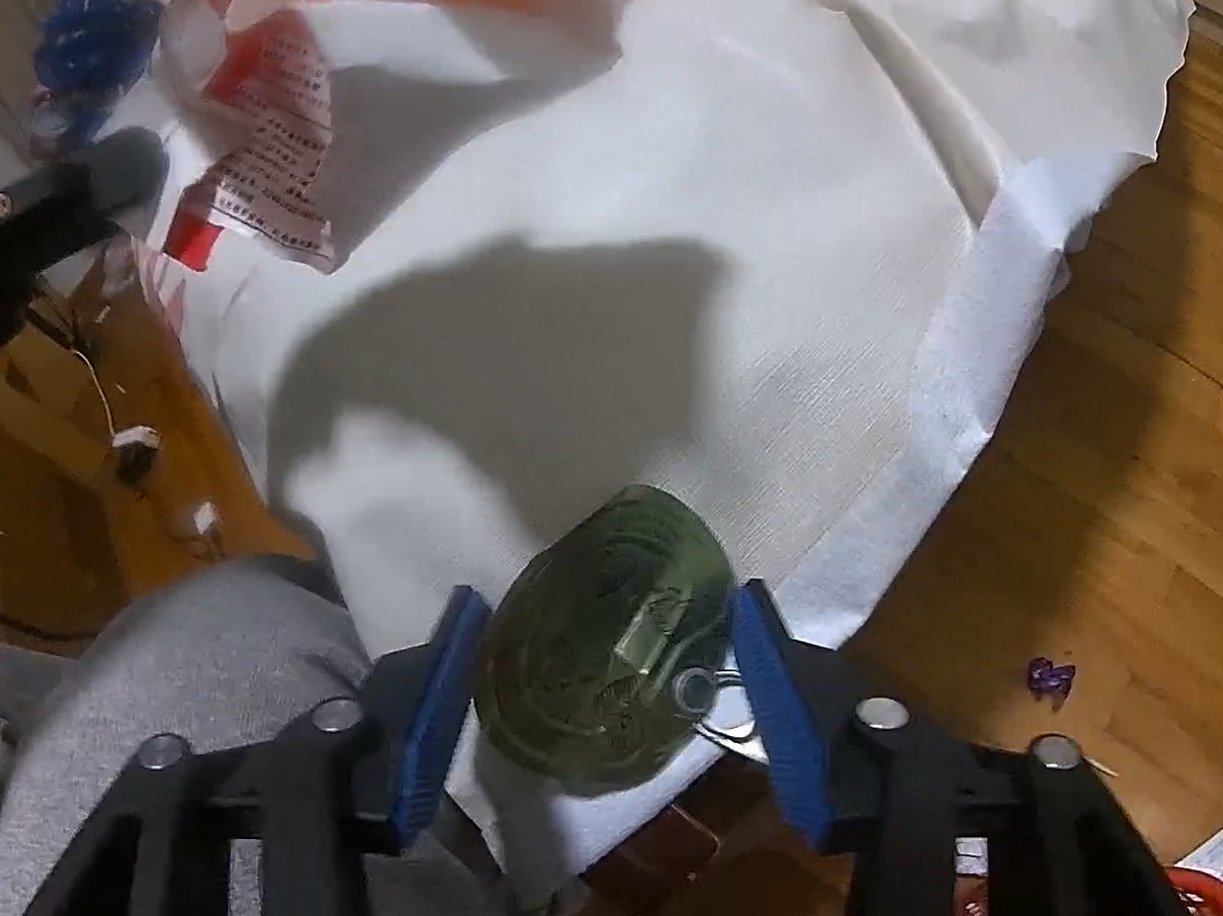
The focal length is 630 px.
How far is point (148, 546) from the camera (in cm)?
96.0
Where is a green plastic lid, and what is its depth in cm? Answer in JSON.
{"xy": [603, 647], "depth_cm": 11.2}
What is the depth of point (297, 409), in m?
0.152
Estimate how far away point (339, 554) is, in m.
0.138
